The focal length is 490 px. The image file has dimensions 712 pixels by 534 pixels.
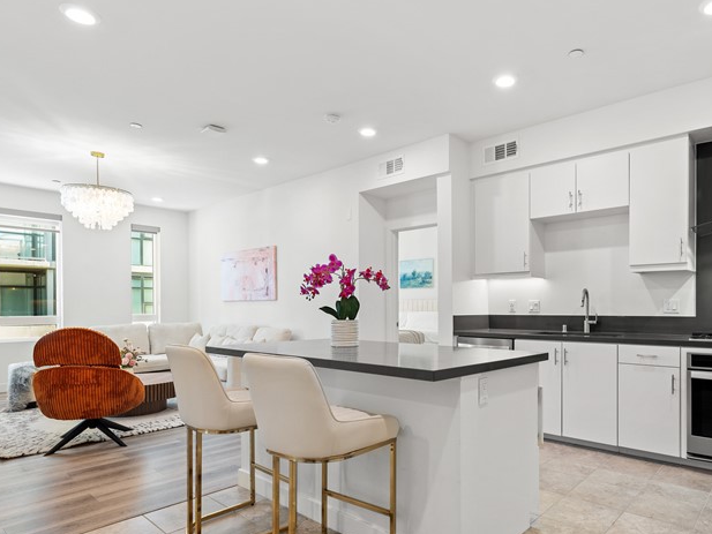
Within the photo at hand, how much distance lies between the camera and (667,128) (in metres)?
3.55

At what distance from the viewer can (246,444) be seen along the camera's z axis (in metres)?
3.61

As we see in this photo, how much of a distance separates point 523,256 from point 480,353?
2.37m

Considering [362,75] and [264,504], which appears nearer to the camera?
[264,504]

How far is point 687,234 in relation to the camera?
11.3 feet

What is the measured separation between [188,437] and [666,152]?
3.81 m

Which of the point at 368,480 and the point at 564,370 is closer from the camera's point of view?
the point at 368,480

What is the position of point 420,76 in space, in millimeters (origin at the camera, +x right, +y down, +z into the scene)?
(512, -1379, 3760)

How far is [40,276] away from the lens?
25.4ft

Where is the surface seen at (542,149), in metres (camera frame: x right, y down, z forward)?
(1.71, -1.05, 4.36)

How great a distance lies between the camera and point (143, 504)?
9.80 ft

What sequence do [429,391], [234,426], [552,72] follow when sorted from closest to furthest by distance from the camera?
[429,391] < [234,426] < [552,72]

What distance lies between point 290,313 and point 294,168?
1.84m

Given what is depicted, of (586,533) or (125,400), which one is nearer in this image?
(586,533)

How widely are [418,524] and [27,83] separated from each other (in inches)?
165

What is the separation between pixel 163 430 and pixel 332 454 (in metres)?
3.42

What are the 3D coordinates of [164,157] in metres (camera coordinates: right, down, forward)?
(-2.04, -1.16, 6.03)

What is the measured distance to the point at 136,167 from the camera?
6.46 m

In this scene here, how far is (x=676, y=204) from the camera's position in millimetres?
3501

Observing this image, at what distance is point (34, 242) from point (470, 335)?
21.4ft

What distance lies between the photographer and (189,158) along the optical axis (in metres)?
6.06

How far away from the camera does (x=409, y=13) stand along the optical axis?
3.00 meters

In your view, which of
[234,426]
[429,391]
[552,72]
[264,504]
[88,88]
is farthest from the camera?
[88,88]
